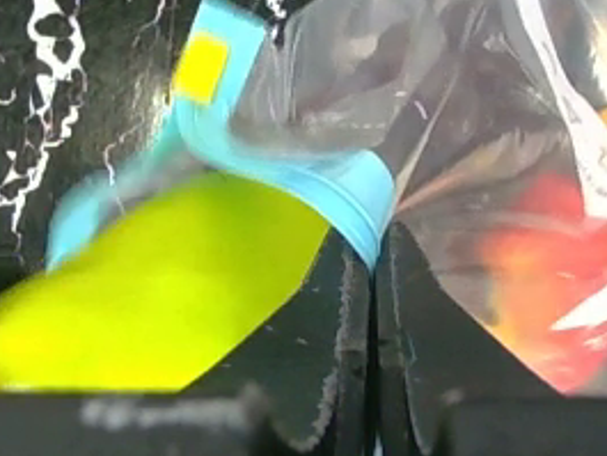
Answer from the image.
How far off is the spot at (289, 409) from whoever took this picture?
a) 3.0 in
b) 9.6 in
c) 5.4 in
a

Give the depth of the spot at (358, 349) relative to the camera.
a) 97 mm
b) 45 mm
a

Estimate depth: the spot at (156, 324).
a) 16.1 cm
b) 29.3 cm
a

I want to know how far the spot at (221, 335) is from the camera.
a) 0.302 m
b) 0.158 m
b

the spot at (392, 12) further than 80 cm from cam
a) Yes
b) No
b

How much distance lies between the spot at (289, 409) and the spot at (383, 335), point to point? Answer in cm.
2.4 cm.

